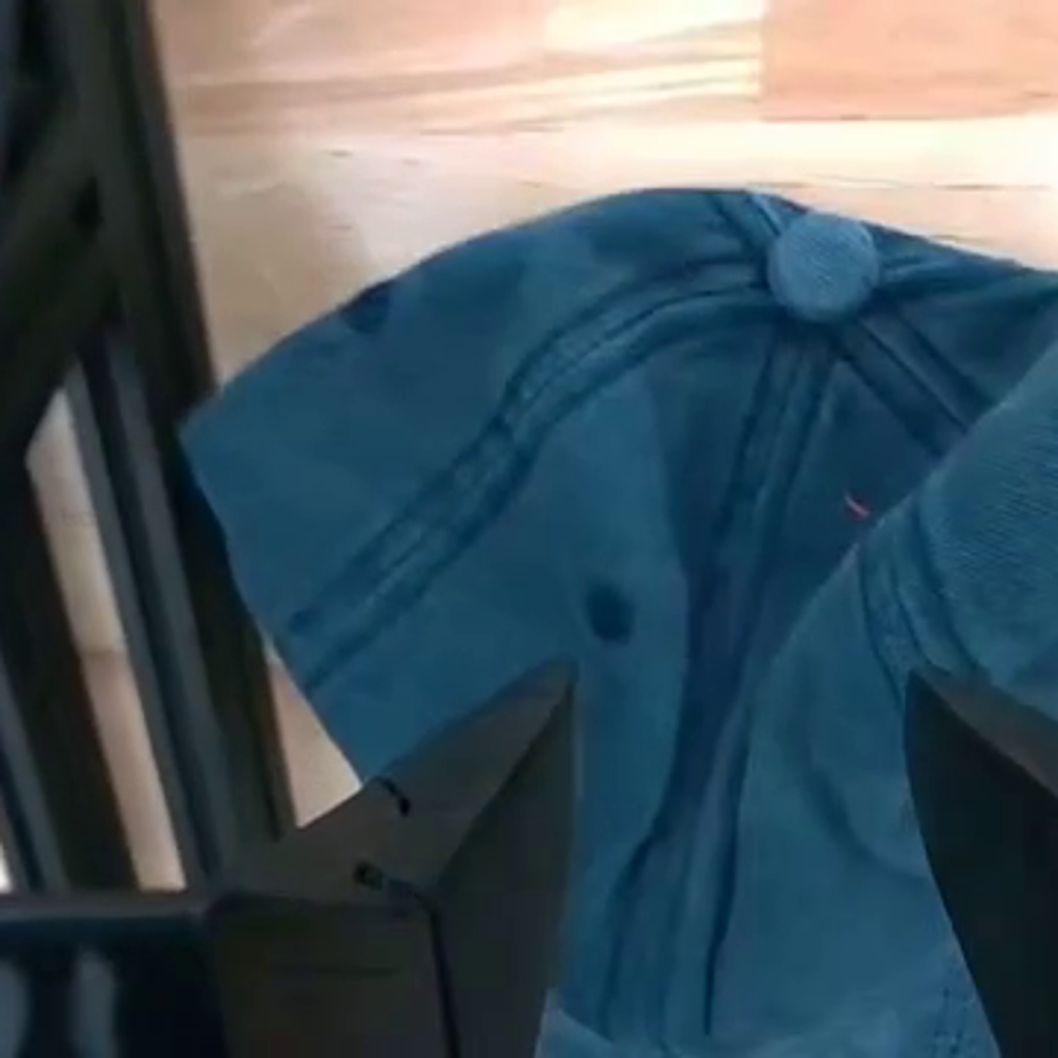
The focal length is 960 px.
1. With the gripper opened to 4 centimeters, will the top button at pixel (827, 263) fit between the fingers? Answer yes or no.
yes
2. Any idea how far the top button at pixel (827, 263) is from the blue hat at pixel (753, 454) (centimeters)?
3.5 centimeters
3. the depth at the blue hat at pixel (753, 454) (centimeters)?
16.9 centimeters
